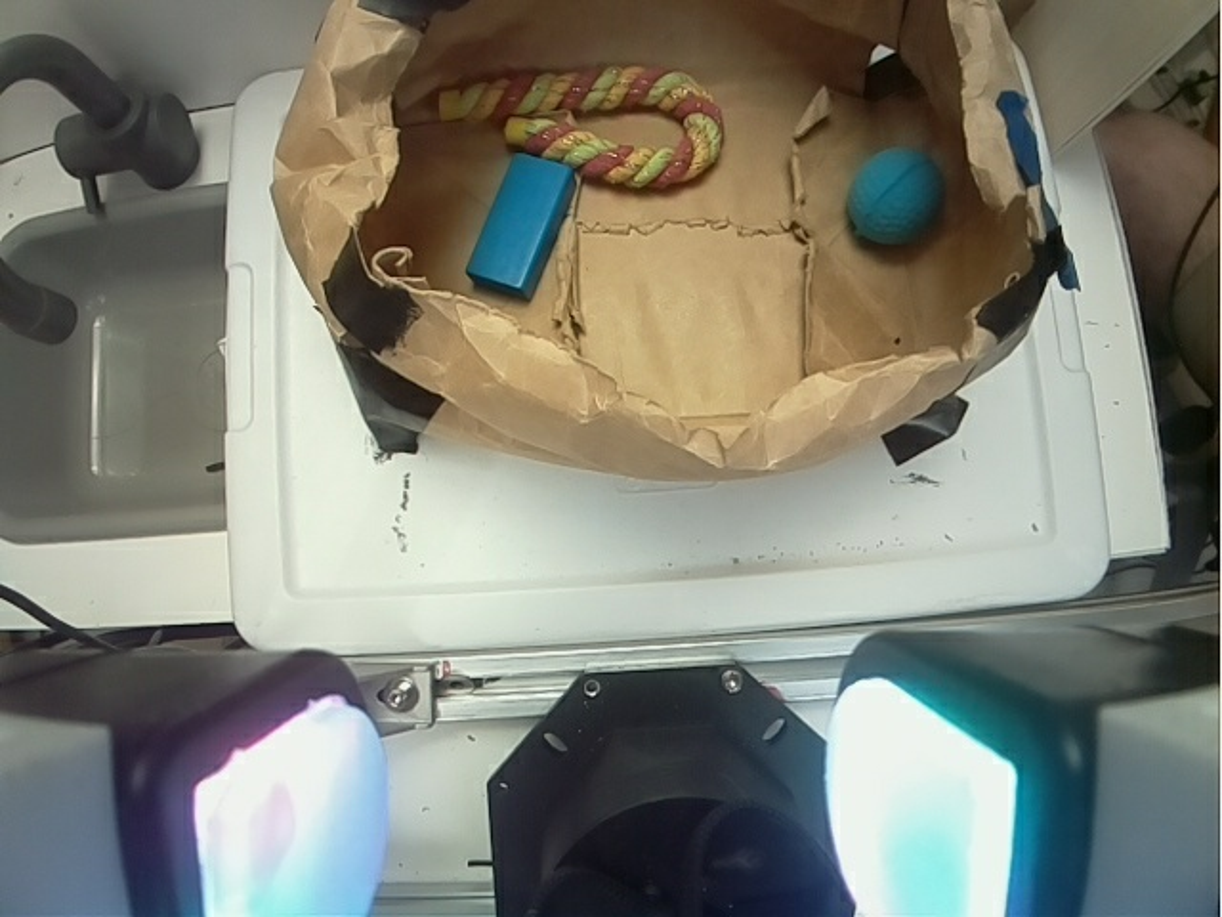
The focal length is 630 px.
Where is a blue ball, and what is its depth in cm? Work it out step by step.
Position in the image: (898, 191)
Opposite edges: (896, 148), (896, 243)
Apparent size = 243 - 148 = 95 px
Physical size ≈ 4.0 cm
Distance from the camera = focal length × physical size / apparent size = 630 × 4.0 / 95 = 26.5 cm
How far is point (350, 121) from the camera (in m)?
0.19
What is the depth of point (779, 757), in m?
0.25
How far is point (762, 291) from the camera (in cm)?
28.4
